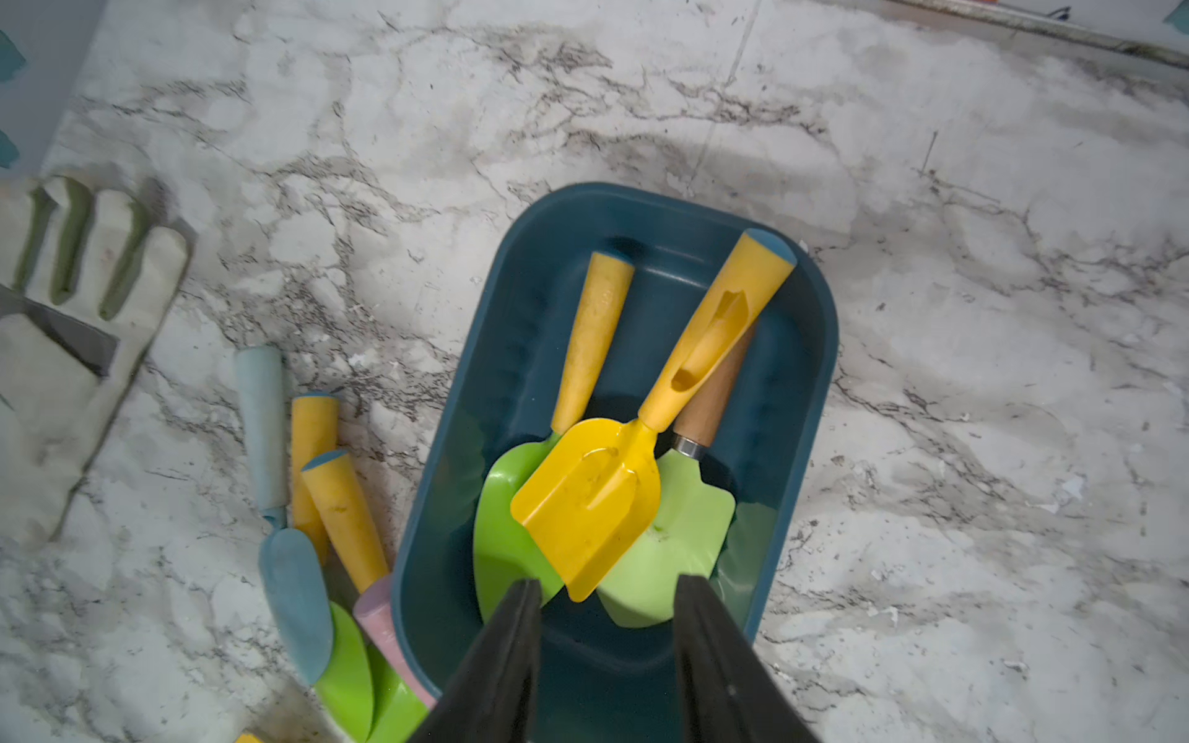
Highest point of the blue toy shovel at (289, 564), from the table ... 3.5 cm
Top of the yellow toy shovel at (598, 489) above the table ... 7.6 cm
